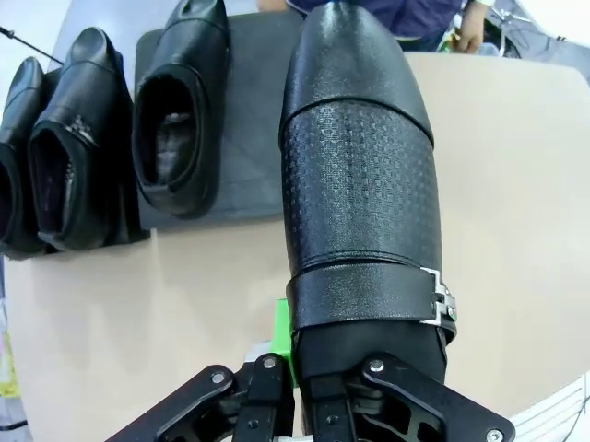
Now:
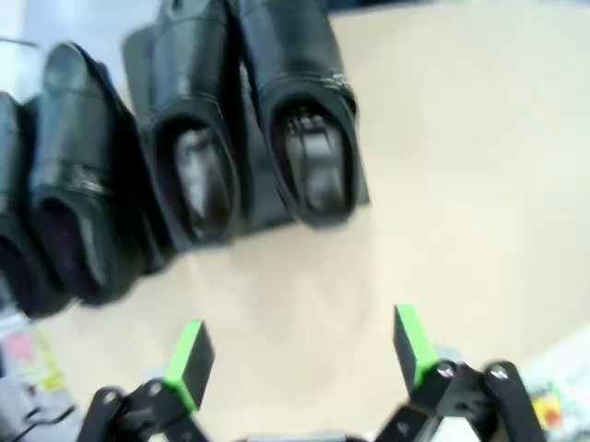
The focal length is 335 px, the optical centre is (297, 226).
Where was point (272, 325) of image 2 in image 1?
[220, 320]
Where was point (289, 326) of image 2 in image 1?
[236, 324]
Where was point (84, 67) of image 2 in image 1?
[105, 48]
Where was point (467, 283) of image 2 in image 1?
hidden
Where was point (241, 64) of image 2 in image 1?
[230, 67]
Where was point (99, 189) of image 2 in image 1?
[90, 139]
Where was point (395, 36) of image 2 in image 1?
hidden
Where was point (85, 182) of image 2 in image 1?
[80, 129]
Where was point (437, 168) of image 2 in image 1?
hidden
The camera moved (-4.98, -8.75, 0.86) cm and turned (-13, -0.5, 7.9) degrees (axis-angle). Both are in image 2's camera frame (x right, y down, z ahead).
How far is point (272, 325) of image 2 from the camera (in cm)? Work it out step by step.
Same point in image 1: (220, 320)
Lens distortion: small
Corrected for the turn = (220, 320) rotated by (13, 0.5, -7.9) degrees = (234, 251)
Shift in y = 251 − 325 = -74 px
Pixels from centre = 251 − 226 = 25 px
Depth = (focal length × move down − pixels from centre × move ahead) ÷ shift = (335 × (-8.75) − 25 × 0.86) ÷ (-74) = (-2931.25 − 21.5) ÷ (-74) = -2952.75 ÷ (-74) = 39.9 cm
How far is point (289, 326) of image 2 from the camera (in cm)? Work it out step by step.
Same point in image 1: (236, 324)
Lens distortion: small
Corrected for the turn = (236, 324) rotated by (13, 0.5, -7.9) degrees = (250, 252)
Shift in y = 252 − 326 = -74 px
Pixels from centre = 252 − 226 = 26 px
Depth = (focal length × move down − pixels from centre × move ahead) ÷ shift = (335 × (-8.75) − 26 × 0.86) ÷ (-74) = (-2931.25 − 22.36) ÷ (-74) = -2953.61 ÷ (-74) = 39.9 cm
